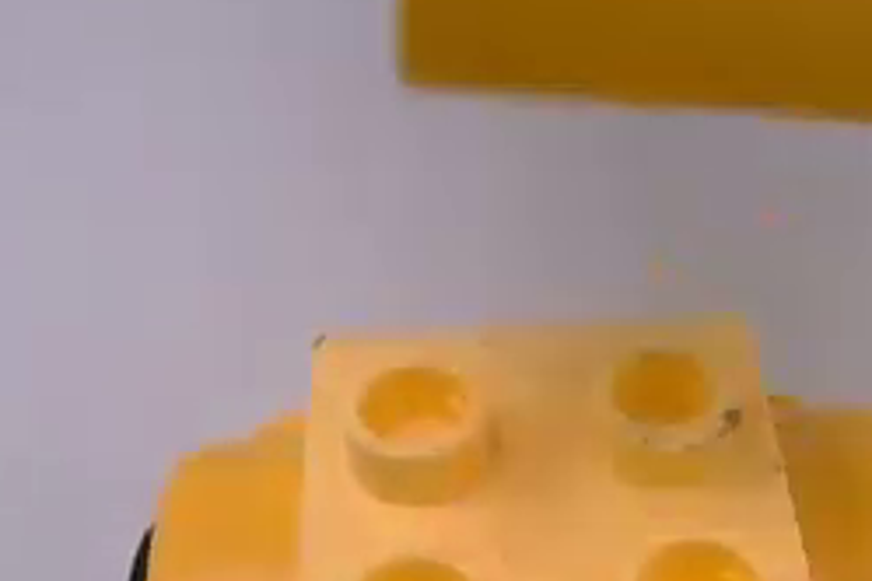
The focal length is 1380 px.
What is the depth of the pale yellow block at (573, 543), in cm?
8.7
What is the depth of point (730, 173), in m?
0.176
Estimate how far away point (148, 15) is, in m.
0.198
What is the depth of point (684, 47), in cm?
6.7
